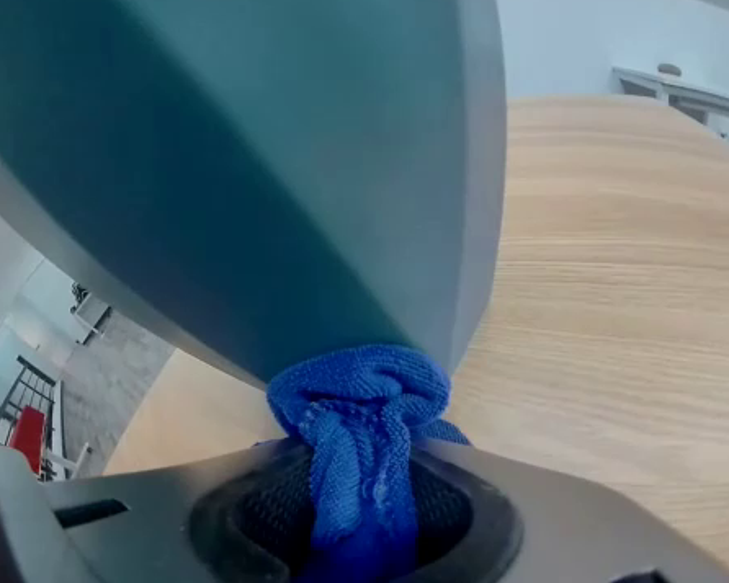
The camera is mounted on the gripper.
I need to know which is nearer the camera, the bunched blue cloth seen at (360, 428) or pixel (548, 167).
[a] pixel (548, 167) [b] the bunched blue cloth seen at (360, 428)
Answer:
[b]
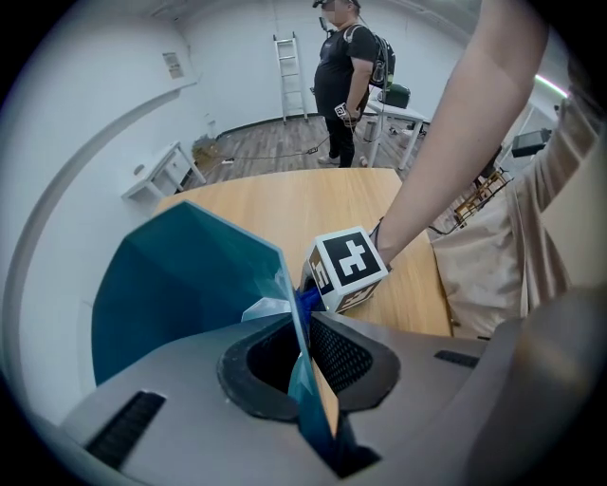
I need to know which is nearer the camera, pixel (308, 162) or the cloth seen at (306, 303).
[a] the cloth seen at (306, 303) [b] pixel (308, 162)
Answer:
[a]
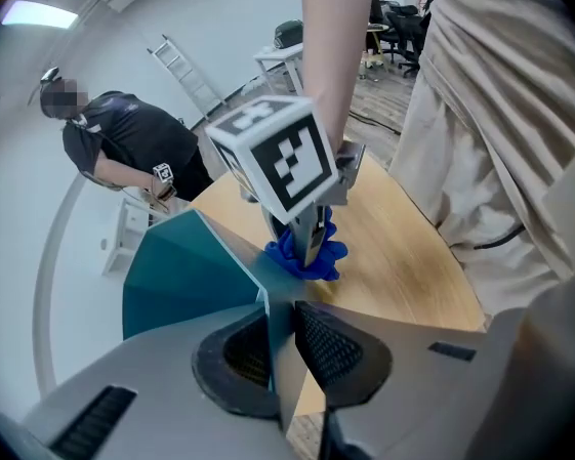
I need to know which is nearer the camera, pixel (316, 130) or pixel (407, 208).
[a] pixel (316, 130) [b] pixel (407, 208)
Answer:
[a]
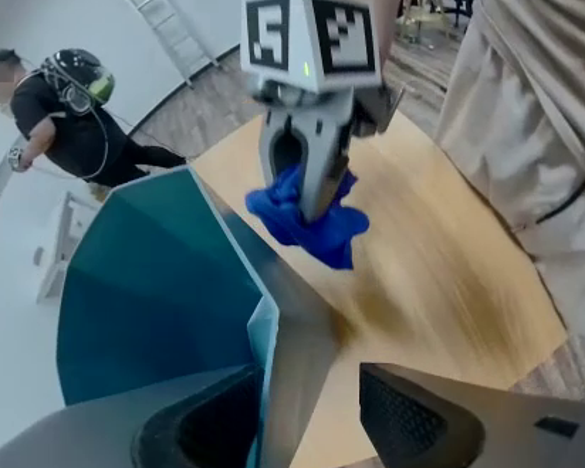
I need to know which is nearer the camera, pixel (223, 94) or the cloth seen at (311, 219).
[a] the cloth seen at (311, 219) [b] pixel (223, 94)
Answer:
[a]
